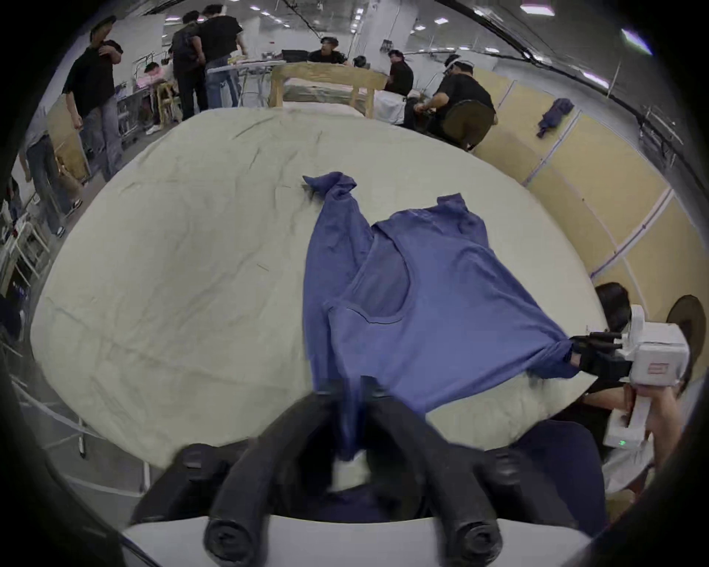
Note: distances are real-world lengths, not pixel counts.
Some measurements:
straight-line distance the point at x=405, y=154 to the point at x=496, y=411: 71 cm
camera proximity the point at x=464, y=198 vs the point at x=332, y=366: the point at x=332, y=366
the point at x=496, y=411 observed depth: 23 cm
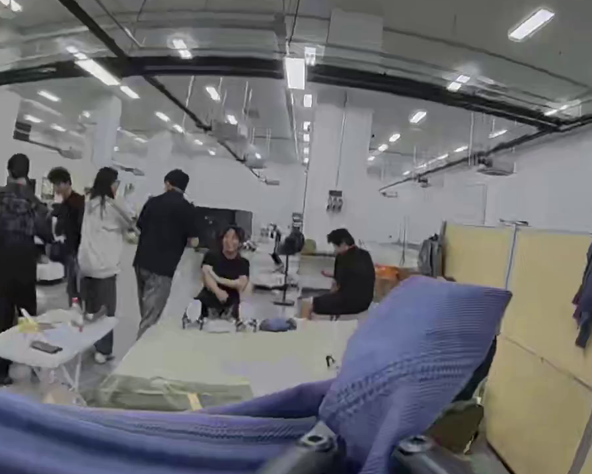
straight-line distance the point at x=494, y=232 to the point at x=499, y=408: 106 cm
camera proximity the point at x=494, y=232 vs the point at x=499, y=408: the point at x=499, y=408
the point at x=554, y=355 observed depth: 134 cm
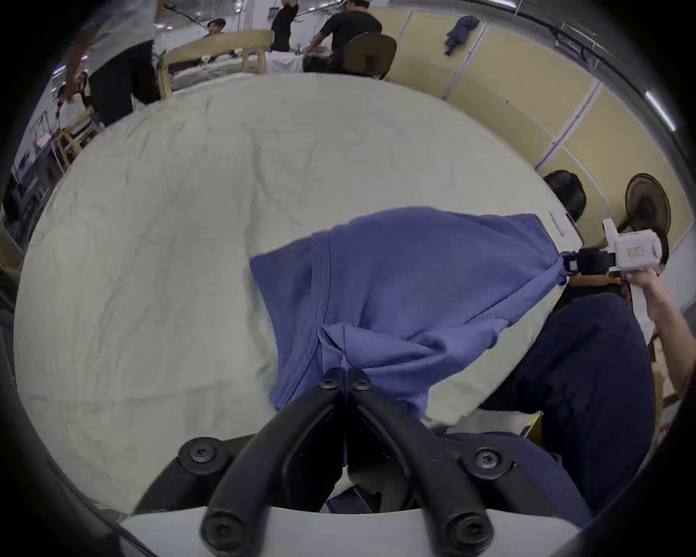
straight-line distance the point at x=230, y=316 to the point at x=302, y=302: 6 cm
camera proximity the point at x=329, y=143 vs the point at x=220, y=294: the point at x=220, y=294
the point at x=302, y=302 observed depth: 15 cm
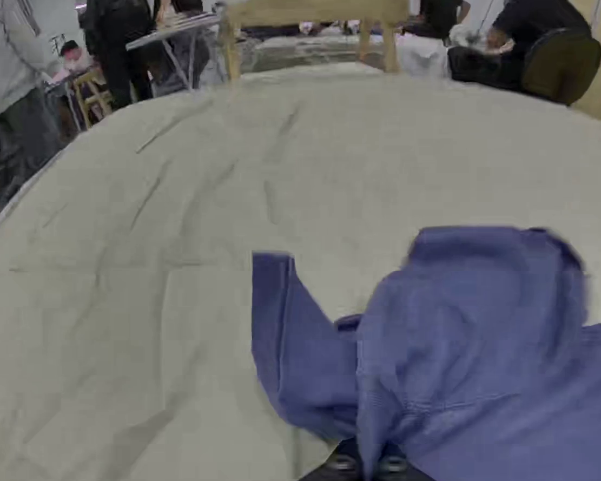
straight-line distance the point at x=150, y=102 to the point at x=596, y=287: 103 cm
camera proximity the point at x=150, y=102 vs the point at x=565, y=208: the point at x=565, y=208
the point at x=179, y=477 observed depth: 12 cm
